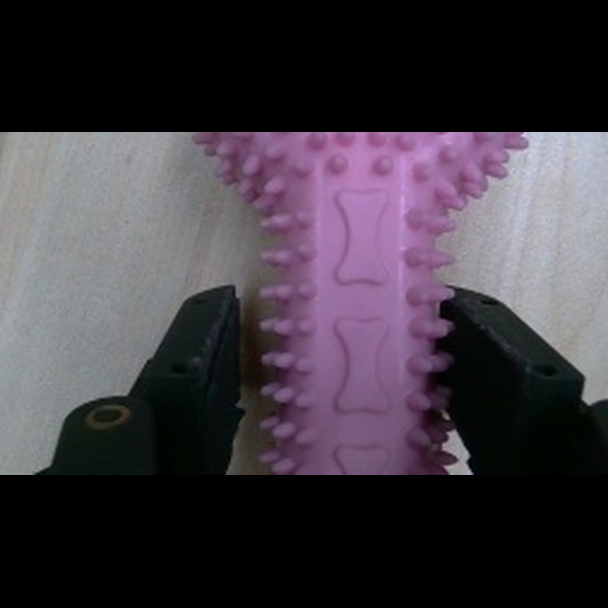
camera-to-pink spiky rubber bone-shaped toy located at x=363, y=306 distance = 7.4 centimetres
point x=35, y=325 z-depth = 11.3 centimetres
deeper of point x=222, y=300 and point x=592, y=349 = point x=592, y=349
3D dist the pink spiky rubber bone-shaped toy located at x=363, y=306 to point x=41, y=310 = 7.7 centimetres
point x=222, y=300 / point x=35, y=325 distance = 5.1 centimetres
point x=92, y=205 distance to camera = 11.3 centimetres
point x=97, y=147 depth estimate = 11.3 centimetres
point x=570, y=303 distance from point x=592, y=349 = 1.1 centimetres
